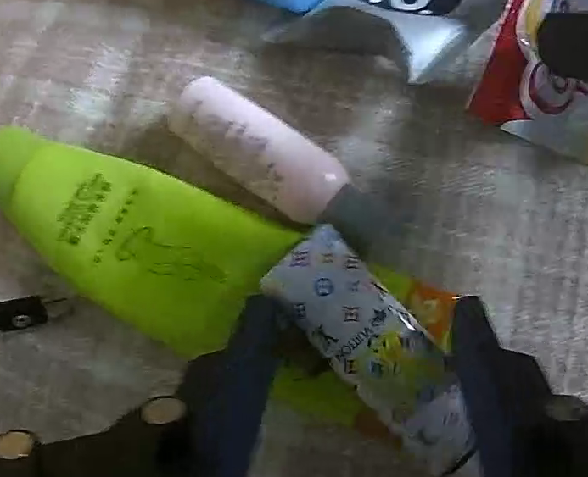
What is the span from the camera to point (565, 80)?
5.44 inches

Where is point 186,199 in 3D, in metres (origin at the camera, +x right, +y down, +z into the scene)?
(-0.030, -0.010, 0.141)

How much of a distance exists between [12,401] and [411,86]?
0.535 ft

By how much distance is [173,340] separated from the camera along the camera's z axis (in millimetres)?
134

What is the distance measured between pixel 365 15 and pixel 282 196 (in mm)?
59

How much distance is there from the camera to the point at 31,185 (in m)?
0.137

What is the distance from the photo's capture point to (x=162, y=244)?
5.41 inches

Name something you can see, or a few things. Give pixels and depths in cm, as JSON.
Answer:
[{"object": "patterned tube", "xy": [374, 348], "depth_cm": 12.1}, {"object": "pink bottle", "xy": [254, 141], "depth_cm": 14.0}, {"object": "lime-green tube", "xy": [119, 235], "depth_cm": 13.7}]

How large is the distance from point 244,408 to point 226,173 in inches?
2.94

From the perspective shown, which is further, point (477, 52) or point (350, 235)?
point (477, 52)

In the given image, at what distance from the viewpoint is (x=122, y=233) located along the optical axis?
138 mm

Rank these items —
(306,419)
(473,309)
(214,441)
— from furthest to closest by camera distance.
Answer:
(306,419), (473,309), (214,441)

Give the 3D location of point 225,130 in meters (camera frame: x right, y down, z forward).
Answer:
(-0.019, -0.029, 0.142)

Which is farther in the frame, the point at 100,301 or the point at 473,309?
the point at 100,301

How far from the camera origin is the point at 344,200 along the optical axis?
13.6 cm

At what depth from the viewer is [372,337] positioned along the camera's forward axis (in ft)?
0.398

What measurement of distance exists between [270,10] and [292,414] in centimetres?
13.4

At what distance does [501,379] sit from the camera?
0.084 meters
